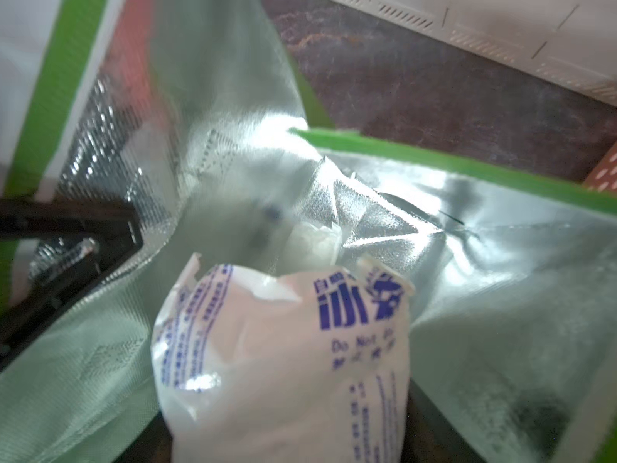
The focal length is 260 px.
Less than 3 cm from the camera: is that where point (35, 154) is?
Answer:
No.
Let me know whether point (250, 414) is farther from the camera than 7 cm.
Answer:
No.
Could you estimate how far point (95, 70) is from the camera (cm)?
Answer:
6.4 cm.
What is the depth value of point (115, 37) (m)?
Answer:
0.064 m.
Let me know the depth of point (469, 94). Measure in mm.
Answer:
264 mm.
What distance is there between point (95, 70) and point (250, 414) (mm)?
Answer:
88 mm.
